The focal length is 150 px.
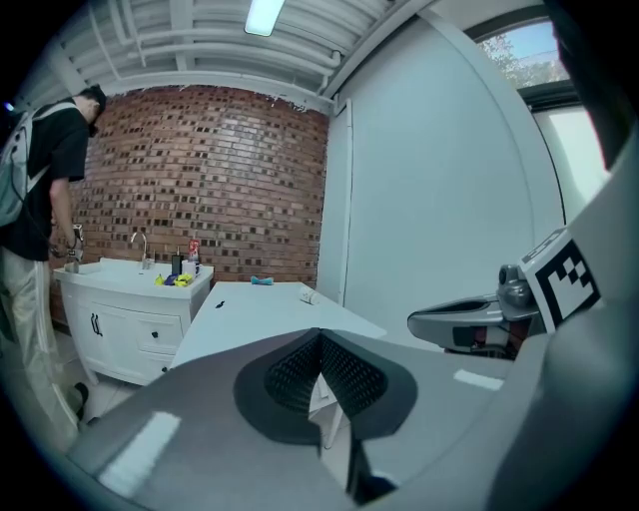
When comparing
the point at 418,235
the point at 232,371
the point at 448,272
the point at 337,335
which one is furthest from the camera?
the point at 418,235

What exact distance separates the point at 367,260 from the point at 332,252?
0.351 m

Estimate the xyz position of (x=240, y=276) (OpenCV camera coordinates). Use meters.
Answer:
(-0.588, 0.163, 1.039)

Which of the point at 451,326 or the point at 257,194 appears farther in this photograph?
the point at 257,194

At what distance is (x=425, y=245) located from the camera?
524mm

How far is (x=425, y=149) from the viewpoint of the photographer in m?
0.496

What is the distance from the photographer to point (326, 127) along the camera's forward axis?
4.227 feet

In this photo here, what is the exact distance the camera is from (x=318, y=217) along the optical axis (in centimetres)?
129.4

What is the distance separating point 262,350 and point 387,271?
712 mm

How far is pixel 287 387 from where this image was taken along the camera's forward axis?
6.1 centimetres

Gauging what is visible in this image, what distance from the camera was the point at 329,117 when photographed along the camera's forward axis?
1.274m

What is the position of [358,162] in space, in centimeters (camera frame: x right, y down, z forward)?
(26.5, -62.2, 89.7)

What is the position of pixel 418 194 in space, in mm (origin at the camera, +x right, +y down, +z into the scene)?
(425, -261, 550)

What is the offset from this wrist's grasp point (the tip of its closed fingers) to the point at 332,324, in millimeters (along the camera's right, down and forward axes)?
(40, 190, 385)

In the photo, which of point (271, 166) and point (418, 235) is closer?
point (418, 235)

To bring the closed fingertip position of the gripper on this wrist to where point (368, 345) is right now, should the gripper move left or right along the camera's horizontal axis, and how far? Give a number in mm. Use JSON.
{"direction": "right", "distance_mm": 20}

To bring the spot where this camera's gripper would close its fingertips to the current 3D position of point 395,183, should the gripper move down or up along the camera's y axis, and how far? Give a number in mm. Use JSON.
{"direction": "up", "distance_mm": 408}

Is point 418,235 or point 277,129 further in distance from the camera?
point 277,129

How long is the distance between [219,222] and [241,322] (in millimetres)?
831

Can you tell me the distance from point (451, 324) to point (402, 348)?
7.8 centimetres

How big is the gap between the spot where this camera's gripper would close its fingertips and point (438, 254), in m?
0.573

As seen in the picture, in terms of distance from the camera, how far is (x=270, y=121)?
103.6 centimetres

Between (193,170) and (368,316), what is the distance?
1.532 m

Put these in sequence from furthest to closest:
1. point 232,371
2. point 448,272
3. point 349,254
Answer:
1. point 349,254
2. point 448,272
3. point 232,371

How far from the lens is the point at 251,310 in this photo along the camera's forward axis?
1.745 ft

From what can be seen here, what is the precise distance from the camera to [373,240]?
77.6 centimetres

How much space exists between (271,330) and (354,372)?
0.423 meters
